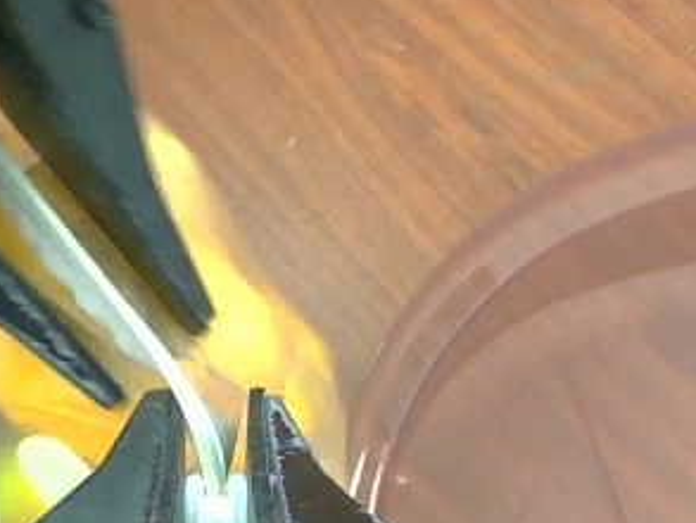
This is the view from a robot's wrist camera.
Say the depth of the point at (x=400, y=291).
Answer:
The depth is 44.6 cm.
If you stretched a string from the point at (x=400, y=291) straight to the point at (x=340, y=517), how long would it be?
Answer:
~35.5 cm
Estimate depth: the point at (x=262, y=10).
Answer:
50.7 cm from the camera.
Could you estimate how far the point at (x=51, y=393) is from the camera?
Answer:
It's roughly 18.0 cm from the lens.
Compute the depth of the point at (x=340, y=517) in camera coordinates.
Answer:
I'd estimate 9.2 cm.
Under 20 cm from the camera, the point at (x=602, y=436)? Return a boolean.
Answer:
False
